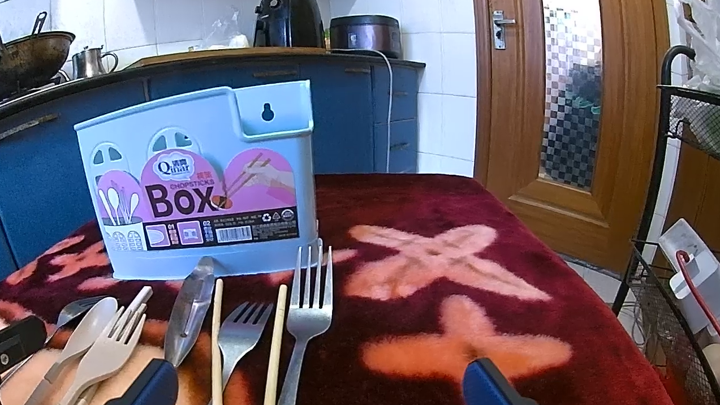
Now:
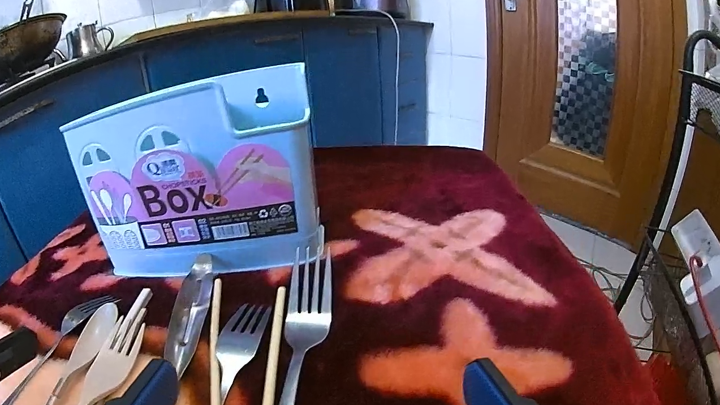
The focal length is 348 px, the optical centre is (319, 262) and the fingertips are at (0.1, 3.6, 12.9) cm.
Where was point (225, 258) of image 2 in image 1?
[226, 262]
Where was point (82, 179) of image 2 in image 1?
[91, 178]
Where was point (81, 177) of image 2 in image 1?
[90, 176]
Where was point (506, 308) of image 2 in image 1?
[502, 303]
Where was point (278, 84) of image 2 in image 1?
[284, 99]
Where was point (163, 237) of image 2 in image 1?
[166, 239]
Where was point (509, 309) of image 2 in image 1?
[506, 303]
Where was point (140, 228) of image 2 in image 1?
[144, 229]
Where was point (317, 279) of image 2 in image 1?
[319, 276]
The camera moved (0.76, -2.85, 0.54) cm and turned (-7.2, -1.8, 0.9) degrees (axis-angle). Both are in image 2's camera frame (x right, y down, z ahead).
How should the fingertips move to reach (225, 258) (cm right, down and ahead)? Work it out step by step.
Same point in image 1: (226, 262)
Lens distortion: small
With the camera's turn undone = (226, 262) rotated by (7.2, 1.8, -0.9) degrees = (237, 220)
Shift in y = 220 − 258 = -38 px
Pixels from centre = 220 − 262 = -42 px
Depth = (focal length × move down − pixels from centre × move ahead) ÷ shift = (348 × (-2.85) − (-42) × 0.54) ÷ (-38) = (-991.8 − (-22.68)) ÷ (-38) = -969.12 ÷ (-38) = 25.5 cm
Right of the camera ≈ -7.1 cm
Down from the camera ≈ -0.3 cm
From the fingertips = (right, down, depth) − fingertips = (-7.1, -0.3, 25.5) − (0.1, 3.6, 12.9) = (-7.2, -3.9, 12.6) cm
Between the fingers? no
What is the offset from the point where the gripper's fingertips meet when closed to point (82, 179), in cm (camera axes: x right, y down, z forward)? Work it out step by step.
Same point in image 1: (91, 178)
Lens distortion: large, but it has little effect on this depth
With the camera's turn undone = (91, 178) rotated by (7.2, 1.8, -0.9) degrees = (96, 136)
Shift in y = 136 − 179 = -43 px
Pixels from centre = 136 − 262 = -126 px
Depth = (focal length × move down − pixels from centre × move ahead) ÷ shift = (348 × (-2.85) − (-126) × 0.54) ÷ (-43) = (-991.8 − (-68.04)) ÷ (-43) = -923.76 ÷ (-43) = 21.5 cm
Right of the camera ≈ -18.1 cm
Down from the camera ≈ -6.4 cm
From the fingertips = (right, down, depth) − fingertips = (-18.1, -6.4, 21.5) − (0.1, 3.6, 12.9) = (-18.2, -10.0, 8.6) cm
Between the fingers? no
